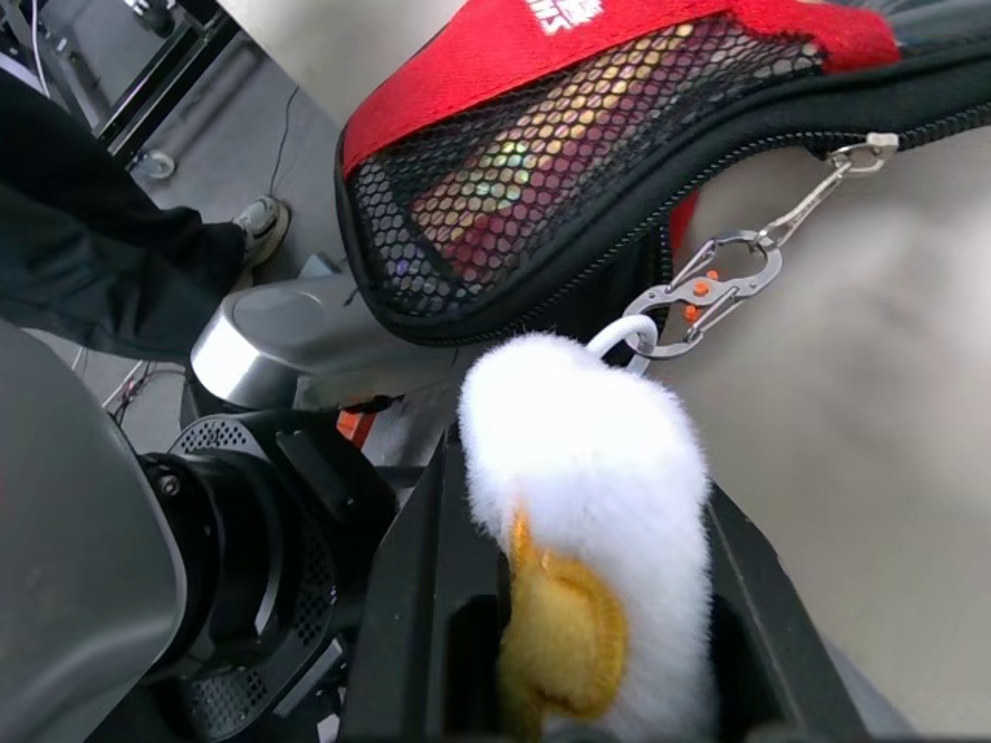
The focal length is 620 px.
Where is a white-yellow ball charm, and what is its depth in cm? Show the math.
Location: (596, 463)
Endpoints: (502, 550), (704, 526)
Size in the image = √((704 - 502)² + (550 - 526)²) = 203 px
Real size ≈ 2.2 cm
Depth = focal length · real size / size in the image = 620 · 2.2 / 203 = 6.7 cm
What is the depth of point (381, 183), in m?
0.167
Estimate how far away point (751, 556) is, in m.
0.067
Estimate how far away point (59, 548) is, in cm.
12.0
